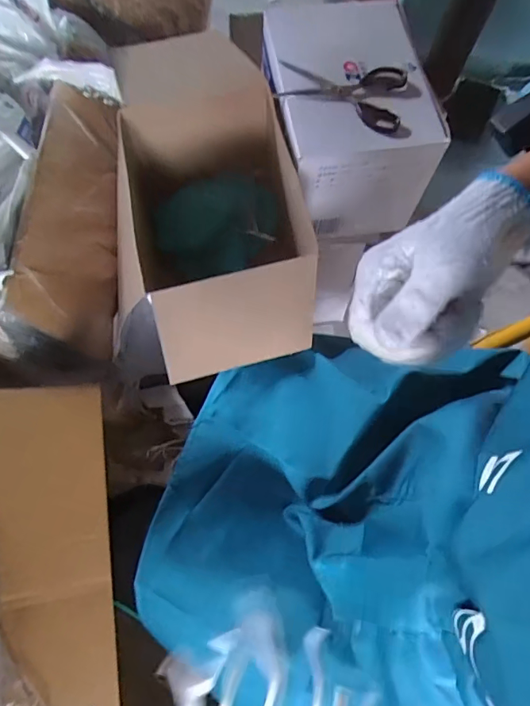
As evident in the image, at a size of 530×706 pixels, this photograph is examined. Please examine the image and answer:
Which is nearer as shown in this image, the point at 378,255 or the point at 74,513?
the point at 378,255

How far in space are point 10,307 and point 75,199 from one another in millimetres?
166

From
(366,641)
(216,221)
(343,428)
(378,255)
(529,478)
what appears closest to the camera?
(529,478)

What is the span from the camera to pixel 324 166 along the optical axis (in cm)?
58.1

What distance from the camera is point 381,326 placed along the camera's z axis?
0.286 meters

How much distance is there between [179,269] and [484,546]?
550 mm

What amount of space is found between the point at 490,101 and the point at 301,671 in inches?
40.01

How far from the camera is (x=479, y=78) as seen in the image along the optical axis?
978 millimetres

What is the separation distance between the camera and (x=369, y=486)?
46.0cm

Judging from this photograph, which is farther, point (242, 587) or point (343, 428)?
point (343, 428)

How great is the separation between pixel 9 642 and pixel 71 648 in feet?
0.165

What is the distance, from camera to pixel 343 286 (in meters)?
0.918

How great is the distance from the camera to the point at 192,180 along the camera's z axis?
26.88 inches

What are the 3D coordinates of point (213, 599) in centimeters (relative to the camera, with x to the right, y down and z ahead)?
(-4.6, 21.6, 41.4)

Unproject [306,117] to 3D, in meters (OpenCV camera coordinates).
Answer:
(0.052, -0.293, 0.585)

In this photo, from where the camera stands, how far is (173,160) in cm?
65.5

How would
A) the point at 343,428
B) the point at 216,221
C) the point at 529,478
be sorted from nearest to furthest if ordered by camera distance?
the point at 529,478, the point at 343,428, the point at 216,221

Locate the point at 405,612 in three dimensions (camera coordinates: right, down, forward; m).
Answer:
(0.099, 0.183, 0.332)

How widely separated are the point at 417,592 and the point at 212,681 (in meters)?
0.148

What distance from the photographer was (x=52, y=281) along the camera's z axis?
51.9cm

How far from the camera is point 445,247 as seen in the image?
288 millimetres

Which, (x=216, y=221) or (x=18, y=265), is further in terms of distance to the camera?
(x=216, y=221)

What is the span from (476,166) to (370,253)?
0.702 meters
